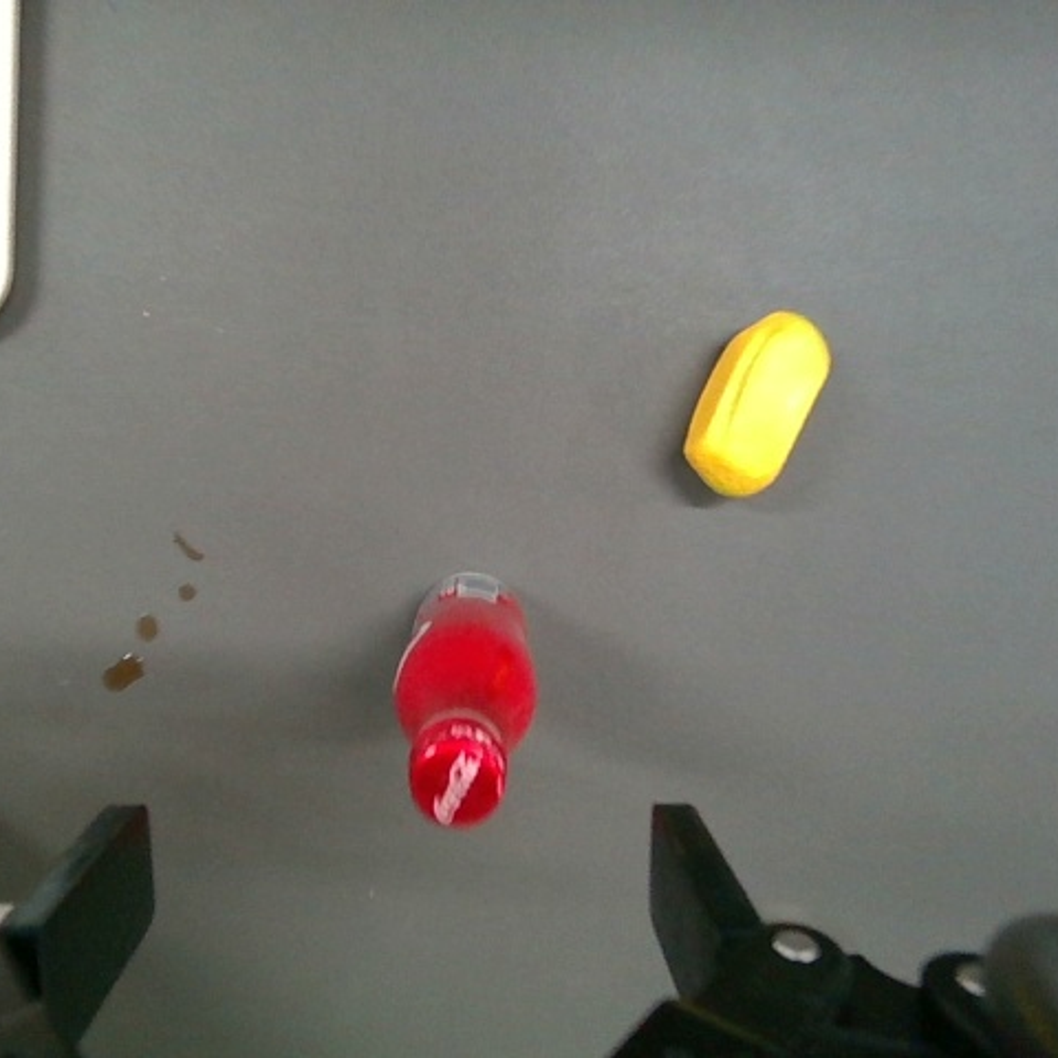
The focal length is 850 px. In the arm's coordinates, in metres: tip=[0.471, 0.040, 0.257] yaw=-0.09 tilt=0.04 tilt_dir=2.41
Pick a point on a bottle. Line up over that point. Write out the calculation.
Bottle: at (466, 682)
Going straight down, the gripper lands at: (437, 619)
Offset right in the picture ≈ 0.012 m
Offset up in the picture ≈ -0.011 m
Picture right, in the arm's axes = (cos(yaw), sin(yaw)) = (cos(-0.09), sin(-0.09)) = (0.996, -0.090)
Picture up, in the arm's axes = (-sin(yaw), cos(yaw)) = (0.090, 0.996)
Move = offset right × picture right + offset up × picture up = 0.012 × (0.996, -0.090) + (-0.011) × (0.090, 0.996) = (0.011, -0.012) m
Goal = tip + move = (0.471, 0.040) + (0.011, -0.012) = (0.482, 0.028) m
Length of the move = √(0.011² + (-0.012)²) = 0.016 m
Lined up before moving (within 0.02 m)? 0.016 < 0.02, so yes
